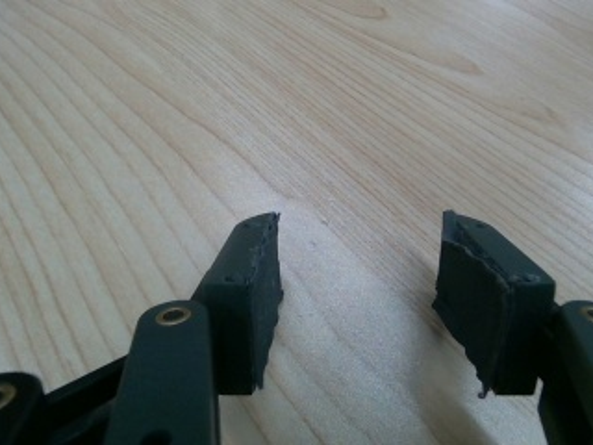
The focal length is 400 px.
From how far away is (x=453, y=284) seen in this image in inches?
3.23

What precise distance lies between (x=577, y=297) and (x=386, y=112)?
0.085 meters

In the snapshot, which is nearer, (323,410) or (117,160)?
(323,410)

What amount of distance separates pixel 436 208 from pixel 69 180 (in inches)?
4.62

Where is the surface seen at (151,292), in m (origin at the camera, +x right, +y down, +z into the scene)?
(-0.039, 0.019, 0.113)

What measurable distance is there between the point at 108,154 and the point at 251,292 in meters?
0.098

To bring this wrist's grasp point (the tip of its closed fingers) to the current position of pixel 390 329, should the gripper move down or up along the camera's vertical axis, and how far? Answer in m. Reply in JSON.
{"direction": "down", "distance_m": 0.021}

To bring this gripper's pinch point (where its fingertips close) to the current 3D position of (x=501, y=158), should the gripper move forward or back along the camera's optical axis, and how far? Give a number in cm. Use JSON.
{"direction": "forward", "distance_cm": 2.0}

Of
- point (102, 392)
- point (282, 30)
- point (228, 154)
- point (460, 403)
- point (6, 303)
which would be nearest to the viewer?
point (102, 392)

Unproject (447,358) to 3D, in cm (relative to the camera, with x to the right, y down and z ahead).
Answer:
(3.8, 3.4, 9.9)

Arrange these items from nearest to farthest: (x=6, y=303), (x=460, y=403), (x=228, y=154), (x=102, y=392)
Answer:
1. (x=102, y=392)
2. (x=460, y=403)
3. (x=6, y=303)
4. (x=228, y=154)

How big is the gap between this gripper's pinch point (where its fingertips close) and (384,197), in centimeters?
2.3

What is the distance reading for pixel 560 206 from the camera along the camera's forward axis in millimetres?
120

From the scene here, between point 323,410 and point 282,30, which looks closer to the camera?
point 323,410

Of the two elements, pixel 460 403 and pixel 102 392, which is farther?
pixel 460 403

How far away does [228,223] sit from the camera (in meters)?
0.124

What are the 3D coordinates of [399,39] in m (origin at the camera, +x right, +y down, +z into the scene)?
(0.044, -0.077, 0.167)

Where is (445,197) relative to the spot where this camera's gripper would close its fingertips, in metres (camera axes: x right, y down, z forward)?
(0.030, -0.014, 0.013)

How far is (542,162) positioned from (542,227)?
0.087ft

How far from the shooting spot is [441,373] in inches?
3.83

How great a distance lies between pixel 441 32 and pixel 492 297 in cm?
14.2

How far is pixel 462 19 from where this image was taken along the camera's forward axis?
173 mm

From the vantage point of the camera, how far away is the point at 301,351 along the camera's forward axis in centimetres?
10.2

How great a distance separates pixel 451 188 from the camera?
126 mm

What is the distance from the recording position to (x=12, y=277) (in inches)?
4.64

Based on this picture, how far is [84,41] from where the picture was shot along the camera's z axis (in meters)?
0.173

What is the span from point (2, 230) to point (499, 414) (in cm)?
14.6
